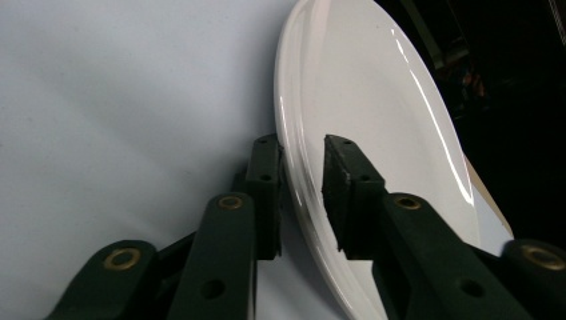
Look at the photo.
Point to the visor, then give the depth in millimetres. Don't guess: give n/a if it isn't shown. n/a
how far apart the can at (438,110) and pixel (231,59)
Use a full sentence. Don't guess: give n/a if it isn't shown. n/a
